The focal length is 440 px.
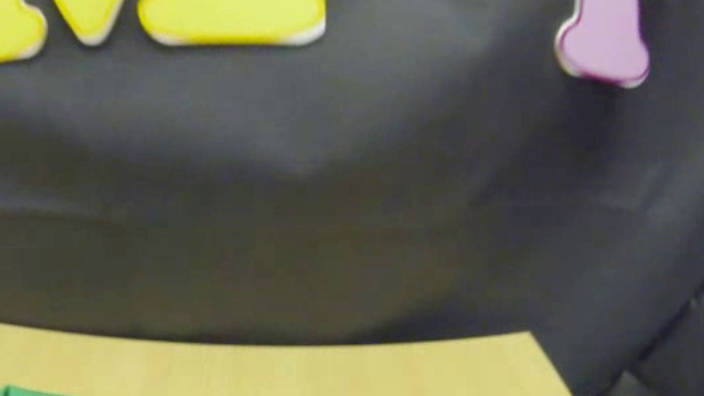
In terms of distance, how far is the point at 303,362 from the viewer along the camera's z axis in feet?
1.397

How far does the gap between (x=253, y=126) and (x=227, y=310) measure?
0.220m

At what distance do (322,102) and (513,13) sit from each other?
0.679ft

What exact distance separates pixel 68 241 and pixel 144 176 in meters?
0.117

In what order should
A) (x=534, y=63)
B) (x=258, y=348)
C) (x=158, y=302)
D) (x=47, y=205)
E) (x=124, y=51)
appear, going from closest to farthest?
1. (x=124, y=51)
2. (x=47, y=205)
3. (x=534, y=63)
4. (x=158, y=302)
5. (x=258, y=348)

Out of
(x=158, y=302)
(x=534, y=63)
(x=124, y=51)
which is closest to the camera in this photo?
(x=124, y=51)

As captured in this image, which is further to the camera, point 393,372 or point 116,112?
point 393,372

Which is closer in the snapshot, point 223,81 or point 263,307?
point 223,81

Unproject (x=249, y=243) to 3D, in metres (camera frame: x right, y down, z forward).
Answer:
(-0.094, 0.048, 0.383)

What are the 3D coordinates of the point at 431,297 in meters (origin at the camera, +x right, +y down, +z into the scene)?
(0.093, 0.120, 0.464)

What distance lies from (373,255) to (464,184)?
11.8 centimetres

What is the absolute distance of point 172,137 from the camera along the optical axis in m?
0.325

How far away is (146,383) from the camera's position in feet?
1.151

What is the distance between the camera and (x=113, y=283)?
1.233 feet

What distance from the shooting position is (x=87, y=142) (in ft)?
1.014

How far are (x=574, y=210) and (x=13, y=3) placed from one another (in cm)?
60.0

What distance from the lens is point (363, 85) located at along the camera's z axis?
0.342m

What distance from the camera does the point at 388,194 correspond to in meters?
0.388

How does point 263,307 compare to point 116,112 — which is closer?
point 116,112

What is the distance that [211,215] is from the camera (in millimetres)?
362

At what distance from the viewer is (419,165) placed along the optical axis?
38.0cm

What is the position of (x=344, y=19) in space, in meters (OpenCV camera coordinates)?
(0.004, -0.161, 0.319)

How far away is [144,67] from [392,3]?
211mm
